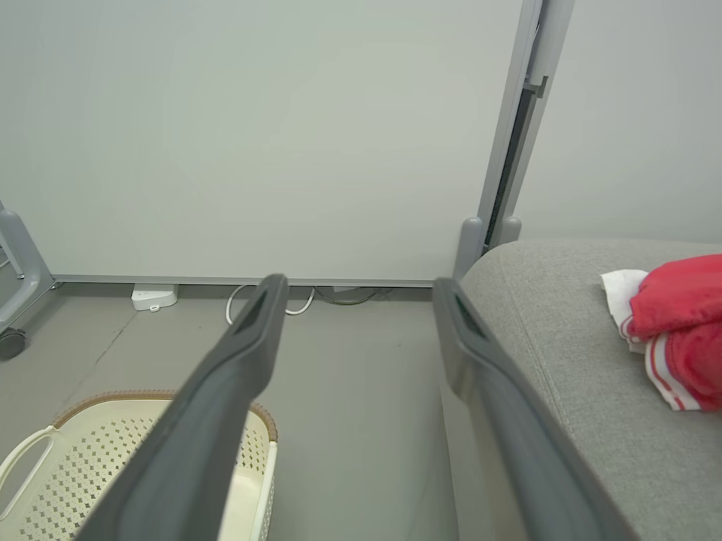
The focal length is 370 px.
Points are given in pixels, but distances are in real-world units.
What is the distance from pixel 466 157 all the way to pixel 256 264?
0.482 metres

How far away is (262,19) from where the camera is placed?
53.8cm

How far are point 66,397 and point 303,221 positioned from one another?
1.774 ft

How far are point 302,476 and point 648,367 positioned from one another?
488mm

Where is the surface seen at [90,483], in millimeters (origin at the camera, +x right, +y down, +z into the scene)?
(-376, 297, 495)

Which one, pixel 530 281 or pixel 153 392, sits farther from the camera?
pixel 153 392

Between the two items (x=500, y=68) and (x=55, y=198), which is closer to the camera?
(x=500, y=68)

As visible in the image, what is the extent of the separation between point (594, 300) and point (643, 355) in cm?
7.3

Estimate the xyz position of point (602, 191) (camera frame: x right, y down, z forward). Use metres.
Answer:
(0.467, -0.152, 0.698)

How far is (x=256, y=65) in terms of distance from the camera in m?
0.575

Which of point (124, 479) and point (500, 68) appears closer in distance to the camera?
point (124, 479)

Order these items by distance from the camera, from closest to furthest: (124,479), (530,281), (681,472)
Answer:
(124,479) → (681,472) → (530,281)

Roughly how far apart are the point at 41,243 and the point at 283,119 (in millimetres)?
611

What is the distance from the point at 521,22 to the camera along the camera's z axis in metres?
0.538

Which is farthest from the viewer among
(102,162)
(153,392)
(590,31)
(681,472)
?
(102,162)

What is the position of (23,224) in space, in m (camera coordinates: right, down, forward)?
(-0.707, -0.097, 0.744)

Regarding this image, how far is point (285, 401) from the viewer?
664mm

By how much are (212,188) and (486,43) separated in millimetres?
535

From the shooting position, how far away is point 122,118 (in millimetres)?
621

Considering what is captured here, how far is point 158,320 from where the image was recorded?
82.3 cm

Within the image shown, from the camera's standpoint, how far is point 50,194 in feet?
2.308

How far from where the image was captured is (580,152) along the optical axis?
0.654 m

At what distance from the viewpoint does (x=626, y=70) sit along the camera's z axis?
1.865 ft
